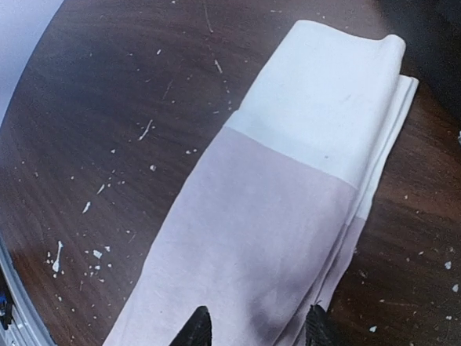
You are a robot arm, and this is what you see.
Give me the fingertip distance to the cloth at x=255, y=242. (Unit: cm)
The gap is 3.6 cm.
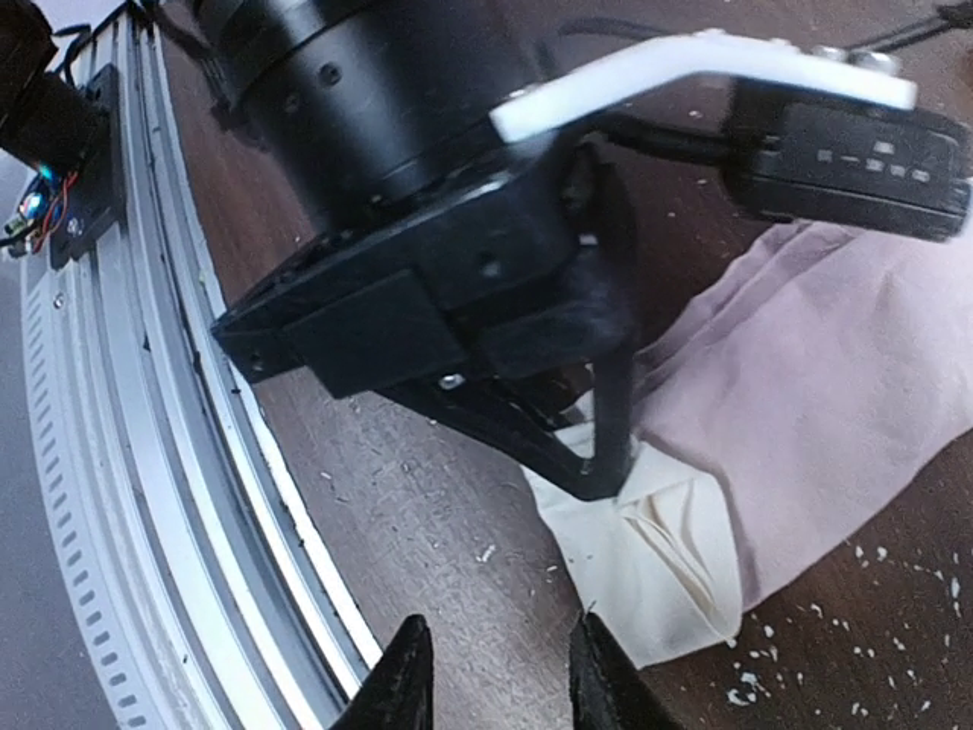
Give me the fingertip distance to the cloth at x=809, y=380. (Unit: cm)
The gap is 12.3 cm.
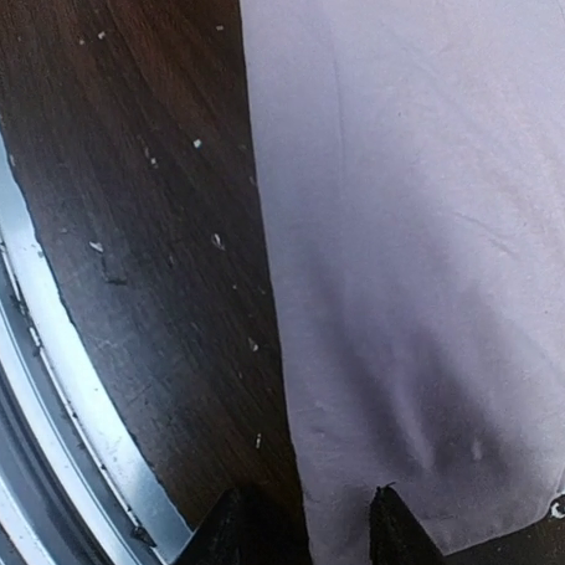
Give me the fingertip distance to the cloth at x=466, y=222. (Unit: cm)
The gap is 9.0 cm.
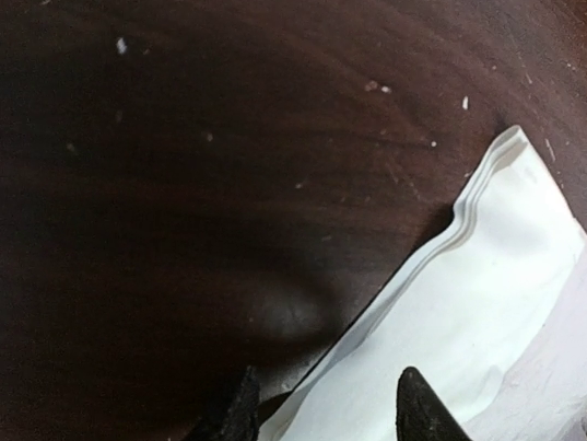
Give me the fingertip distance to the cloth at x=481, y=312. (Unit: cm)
The gap is 6.9 cm.
